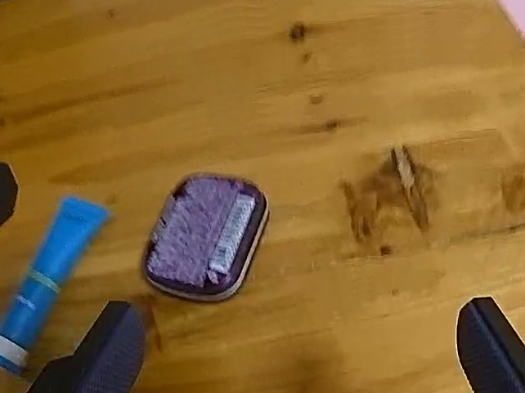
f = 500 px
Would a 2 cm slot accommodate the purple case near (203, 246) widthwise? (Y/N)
N
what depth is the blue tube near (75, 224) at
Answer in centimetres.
The depth is 22.8 cm.
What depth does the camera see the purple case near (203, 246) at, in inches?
It's roughly 8.1 in from the lens.
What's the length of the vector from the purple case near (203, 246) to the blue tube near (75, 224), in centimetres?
That's roughly 7.4 cm.
